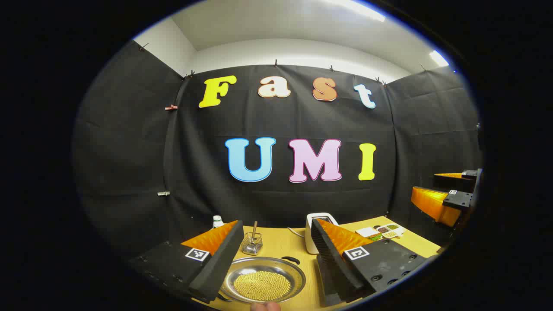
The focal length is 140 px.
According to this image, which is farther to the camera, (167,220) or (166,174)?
(166,174)

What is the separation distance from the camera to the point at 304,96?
0.886 meters

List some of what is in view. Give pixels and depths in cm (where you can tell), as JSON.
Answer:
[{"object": "wooden table", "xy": [281, 243], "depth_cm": 57.6}, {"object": "utensil", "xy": [252, 243], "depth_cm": 48.3}, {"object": "shallow steel pot", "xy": [263, 282]}]

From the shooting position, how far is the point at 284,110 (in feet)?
2.890

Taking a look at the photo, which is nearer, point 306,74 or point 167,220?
point 167,220

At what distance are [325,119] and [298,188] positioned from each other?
0.563 meters

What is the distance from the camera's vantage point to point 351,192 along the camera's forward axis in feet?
2.815

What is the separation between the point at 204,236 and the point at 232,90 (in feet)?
3.468

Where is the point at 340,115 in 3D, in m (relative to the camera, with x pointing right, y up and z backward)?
(0.470, 0.345, -0.882)

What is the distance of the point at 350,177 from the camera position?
0.863 metres

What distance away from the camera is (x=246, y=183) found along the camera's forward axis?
861 millimetres

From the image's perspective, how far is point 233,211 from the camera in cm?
84.5

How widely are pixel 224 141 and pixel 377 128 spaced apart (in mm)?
1184

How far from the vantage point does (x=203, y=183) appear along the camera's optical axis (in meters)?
0.843

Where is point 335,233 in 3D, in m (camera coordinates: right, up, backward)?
(0.051, -0.073, -0.094)

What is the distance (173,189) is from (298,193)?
3.063ft

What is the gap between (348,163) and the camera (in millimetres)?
868
